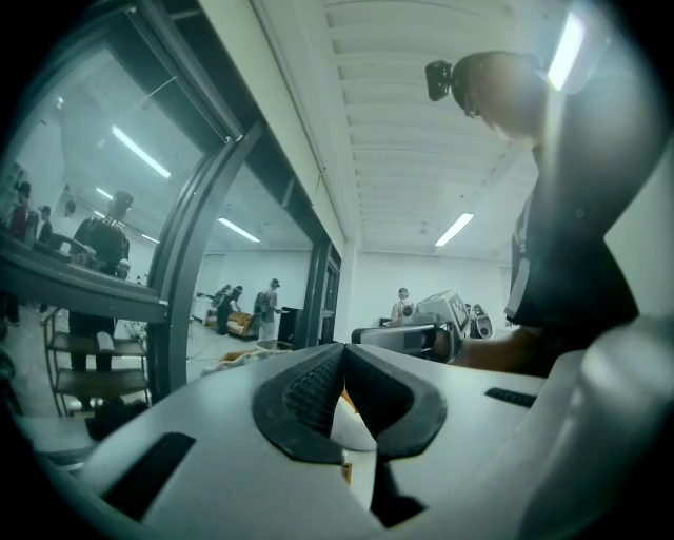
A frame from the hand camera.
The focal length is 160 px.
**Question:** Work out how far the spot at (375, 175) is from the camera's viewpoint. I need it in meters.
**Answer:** around 1.90 m

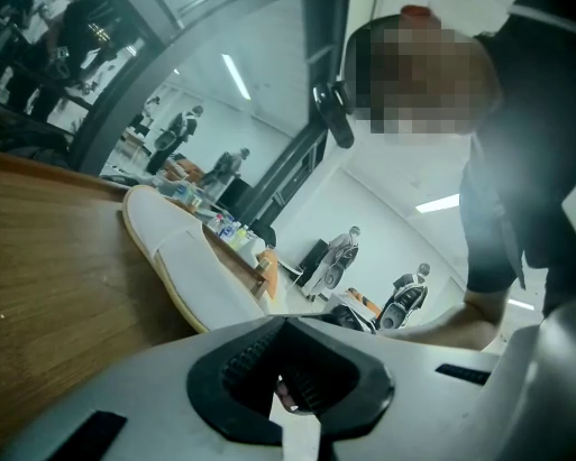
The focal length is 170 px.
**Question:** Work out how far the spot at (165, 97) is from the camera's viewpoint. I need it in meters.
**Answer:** around 3.85 m

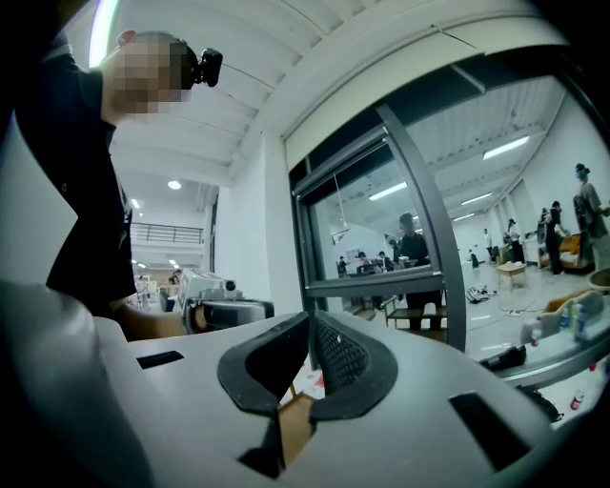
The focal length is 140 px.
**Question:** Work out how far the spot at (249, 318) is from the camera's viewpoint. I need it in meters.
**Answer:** around 0.14 m

